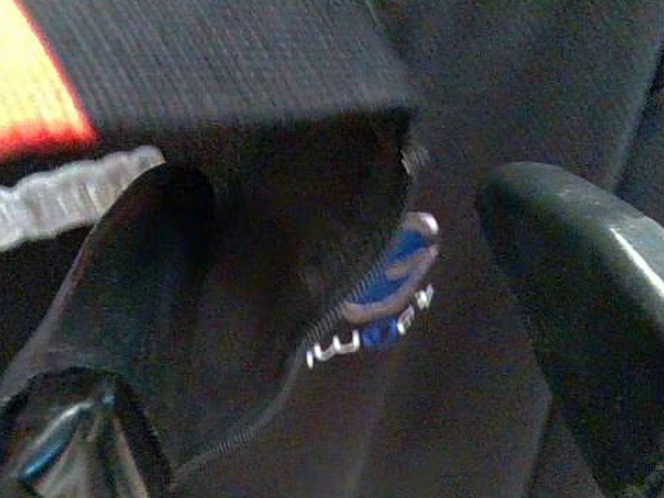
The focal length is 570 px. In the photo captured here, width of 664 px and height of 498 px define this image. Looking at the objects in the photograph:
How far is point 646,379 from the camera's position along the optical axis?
0.063 meters

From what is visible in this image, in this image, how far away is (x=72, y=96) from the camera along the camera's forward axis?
0.063m

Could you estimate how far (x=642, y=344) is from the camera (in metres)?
0.063

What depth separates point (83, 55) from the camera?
0.064m

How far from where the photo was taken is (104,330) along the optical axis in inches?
2.35

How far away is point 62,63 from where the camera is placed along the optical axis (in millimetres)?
62

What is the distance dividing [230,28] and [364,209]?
0.033 m

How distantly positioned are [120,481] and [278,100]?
46 millimetres

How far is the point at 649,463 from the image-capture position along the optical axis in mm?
63

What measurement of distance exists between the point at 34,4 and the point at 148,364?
1.68 inches

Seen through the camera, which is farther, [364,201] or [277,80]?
[364,201]

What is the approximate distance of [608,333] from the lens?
0.068 meters

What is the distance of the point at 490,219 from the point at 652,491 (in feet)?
0.157

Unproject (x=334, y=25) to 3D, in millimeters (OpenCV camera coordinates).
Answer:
(0, -26, 67)

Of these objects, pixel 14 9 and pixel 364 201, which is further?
pixel 364 201

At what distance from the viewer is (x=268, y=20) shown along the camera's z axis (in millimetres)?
67

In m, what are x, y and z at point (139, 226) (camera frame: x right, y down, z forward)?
(-0.025, -0.003, 0.071)

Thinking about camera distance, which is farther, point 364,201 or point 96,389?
point 364,201

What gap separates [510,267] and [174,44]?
0.193 ft

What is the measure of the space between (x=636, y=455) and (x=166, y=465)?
0.172 feet

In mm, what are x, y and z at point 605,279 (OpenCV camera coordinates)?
(31, 4, 67)
